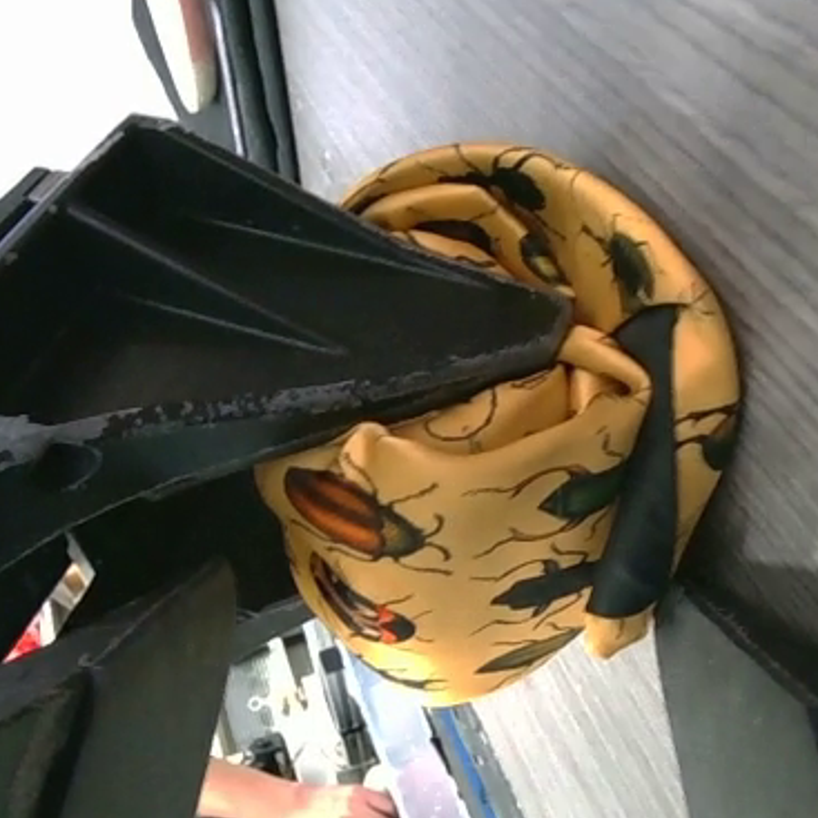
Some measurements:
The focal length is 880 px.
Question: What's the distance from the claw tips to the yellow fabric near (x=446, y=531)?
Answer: 2.9 cm

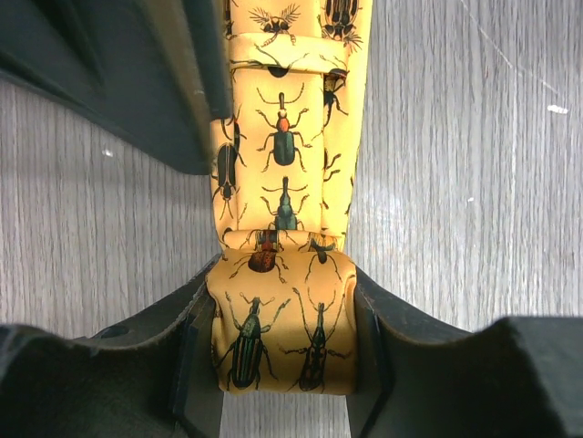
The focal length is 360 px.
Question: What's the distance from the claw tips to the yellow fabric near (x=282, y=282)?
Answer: 4.2 cm

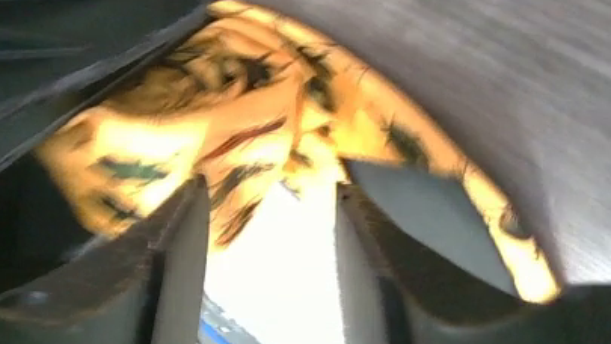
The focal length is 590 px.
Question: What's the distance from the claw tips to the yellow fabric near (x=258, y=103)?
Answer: 2.4 cm

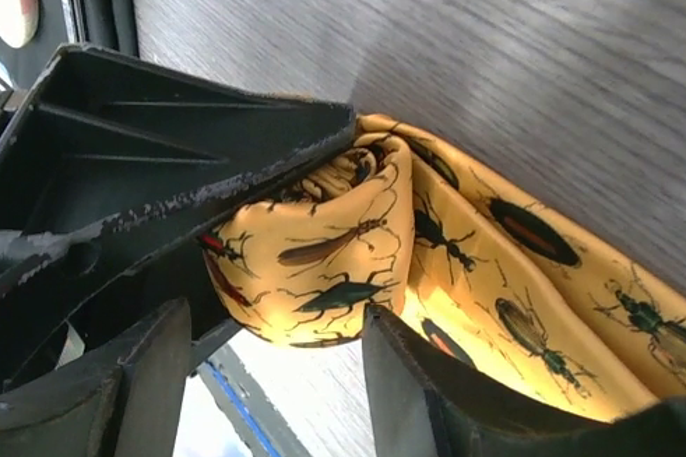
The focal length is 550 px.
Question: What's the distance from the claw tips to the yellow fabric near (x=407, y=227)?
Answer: 4.3 cm

